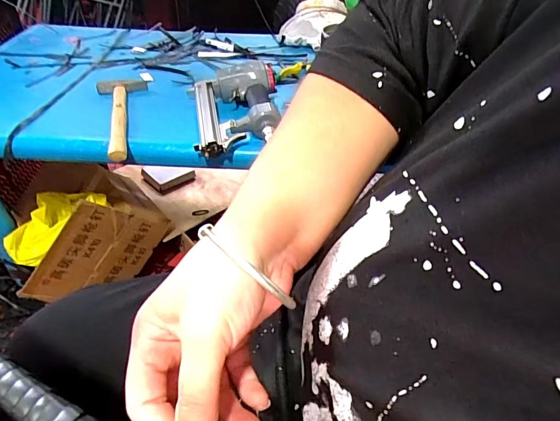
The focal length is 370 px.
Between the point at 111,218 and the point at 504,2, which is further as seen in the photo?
the point at 111,218

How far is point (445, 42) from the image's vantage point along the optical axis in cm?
21.7

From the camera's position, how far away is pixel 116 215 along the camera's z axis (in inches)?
32.00

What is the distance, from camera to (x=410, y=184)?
0.593ft

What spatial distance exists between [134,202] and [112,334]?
22.48 inches

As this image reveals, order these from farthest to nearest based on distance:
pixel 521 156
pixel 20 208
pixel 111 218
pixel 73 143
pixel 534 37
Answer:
pixel 20 208, pixel 111 218, pixel 73 143, pixel 534 37, pixel 521 156

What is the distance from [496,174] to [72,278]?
887 millimetres

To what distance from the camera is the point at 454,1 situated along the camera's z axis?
206 mm

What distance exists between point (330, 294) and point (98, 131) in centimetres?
60.8

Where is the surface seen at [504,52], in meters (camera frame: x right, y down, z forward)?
(0.110, -0.078, 0.181)

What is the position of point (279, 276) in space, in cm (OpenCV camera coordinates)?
(0.0, 3.7, 20.8)

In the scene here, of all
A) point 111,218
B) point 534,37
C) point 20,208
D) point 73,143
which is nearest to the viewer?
point 534,37

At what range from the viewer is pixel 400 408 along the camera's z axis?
135 mm

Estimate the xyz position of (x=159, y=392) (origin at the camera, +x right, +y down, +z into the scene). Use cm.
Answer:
(-6.2, 9.4, 19.1)

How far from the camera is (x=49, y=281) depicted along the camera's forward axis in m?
0.793

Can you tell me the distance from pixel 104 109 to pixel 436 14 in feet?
2.158

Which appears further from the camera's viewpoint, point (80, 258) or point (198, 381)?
point (80, 258)

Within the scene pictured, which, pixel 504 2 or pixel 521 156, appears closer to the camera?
pixel 521 156

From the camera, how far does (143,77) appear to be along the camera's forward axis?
2.718ft

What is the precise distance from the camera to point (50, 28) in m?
1.015

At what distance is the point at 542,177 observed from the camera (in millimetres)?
135

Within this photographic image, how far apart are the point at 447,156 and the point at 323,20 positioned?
2.002m

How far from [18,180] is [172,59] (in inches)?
22.05
